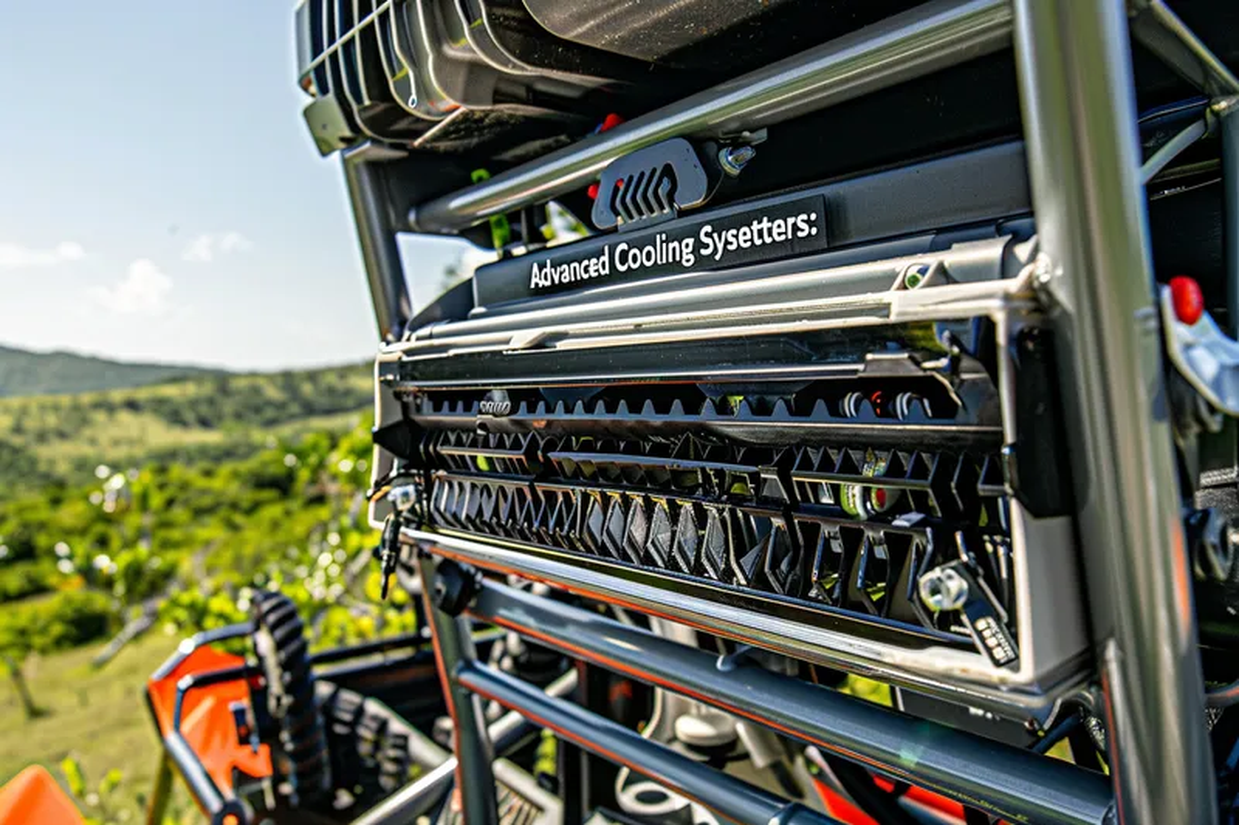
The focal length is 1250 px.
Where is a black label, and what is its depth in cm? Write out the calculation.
Position in the image: (685, 248)
Edges: (527, 276), (824, 220)
Span in pixels = √((824 - 527)² + (276 - 220)²) = 302 px
Real span ≈ 30.5 cm
Depth = focal length × real span / span in pixels = 1250 × 30.5 / 302 = 126.2 cm
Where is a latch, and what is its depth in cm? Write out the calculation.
Position in the image: (970, 609)
Edges: (933, 570), (1018, 658)
Span in pixels = √((1018 - 933)² + (658 - 570)²) = 122 px
Real span ≈ 9.1 cm
Depth = focal length × real span / span in pixels = 1250 × 9.1 / 122 = 93.2 cm
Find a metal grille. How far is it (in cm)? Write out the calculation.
Position in the image: (728, 500)
Edges: (422, 463), (1007, 533)
Span in pixels = √((1007 - 422)² + (533 - 463)²) = 589 px
Real span ≈ 53.2 cm
Depth = focal length × real span / span in pixels = 1250 × 53.2 / 589 = 112.9 cm
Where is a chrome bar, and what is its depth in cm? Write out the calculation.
Position in the image: (759, 630)
Edges: (401, 533), (1052, 705)
Span in pixels = √((1052 - 401)² + (705 - 533)²) = 673 px
Real span ≈ 57.6 cm
Depth = focal length × real span / span in pixels = 1250 × 57.6 / 673 = 107.0 cm
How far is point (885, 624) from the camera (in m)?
1.008
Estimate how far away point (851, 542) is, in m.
1.052
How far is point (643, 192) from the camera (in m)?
1.305
